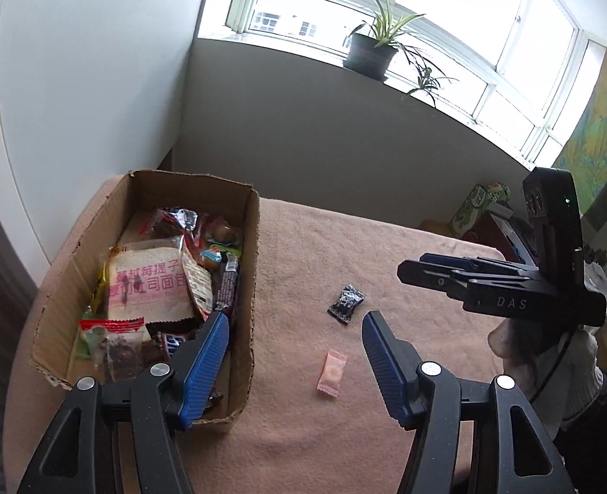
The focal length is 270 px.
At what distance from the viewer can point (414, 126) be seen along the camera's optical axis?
2.497 feet

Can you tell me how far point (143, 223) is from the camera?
0.293m

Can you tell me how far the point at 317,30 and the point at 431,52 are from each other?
0.695 m

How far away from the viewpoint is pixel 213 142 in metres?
0.753

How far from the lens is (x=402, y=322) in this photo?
1.039 ft

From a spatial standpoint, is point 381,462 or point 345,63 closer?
point 381,462

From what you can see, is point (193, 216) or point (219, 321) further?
point (193, 216)

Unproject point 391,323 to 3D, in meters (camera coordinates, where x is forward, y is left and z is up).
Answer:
(0.310, -0.108, -0.093)

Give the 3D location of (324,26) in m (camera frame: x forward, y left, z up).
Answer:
(1.091, -0.125, 1.182)

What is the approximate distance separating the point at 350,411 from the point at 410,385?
7.39 inches

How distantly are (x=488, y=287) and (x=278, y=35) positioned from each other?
1525 millimetres

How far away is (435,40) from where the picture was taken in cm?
107.5

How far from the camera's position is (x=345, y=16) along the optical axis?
1.045 meters

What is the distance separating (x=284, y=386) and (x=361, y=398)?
7.7 centimetres

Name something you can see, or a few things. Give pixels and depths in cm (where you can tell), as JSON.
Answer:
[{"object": "grey wall", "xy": [323, 151], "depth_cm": 81.4}, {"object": "pink candy", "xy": [331, 370], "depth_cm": 24.3}, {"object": "green carton", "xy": [472, 211], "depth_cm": 95.0}, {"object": "pink cloth", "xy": [345, 429], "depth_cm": 20.4}, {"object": "cardboard box", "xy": [251, 261], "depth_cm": 24.6}, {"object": "white cabinet", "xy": [81, 85]}]

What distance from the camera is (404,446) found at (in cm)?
20.0

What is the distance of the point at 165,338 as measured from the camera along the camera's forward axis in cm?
16.4

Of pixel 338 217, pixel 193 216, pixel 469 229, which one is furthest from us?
pixel 469 229
